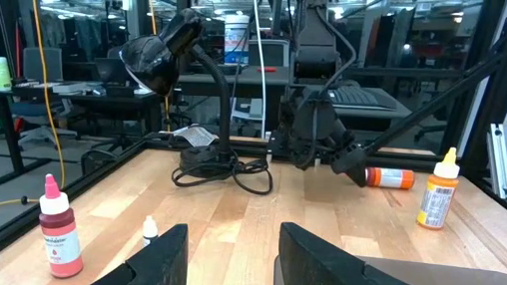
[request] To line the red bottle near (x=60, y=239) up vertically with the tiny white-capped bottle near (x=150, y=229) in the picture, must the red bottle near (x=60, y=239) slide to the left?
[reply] no
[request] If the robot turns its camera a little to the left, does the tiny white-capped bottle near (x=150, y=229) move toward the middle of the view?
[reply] yes
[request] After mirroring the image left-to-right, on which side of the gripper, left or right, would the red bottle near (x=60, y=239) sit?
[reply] right
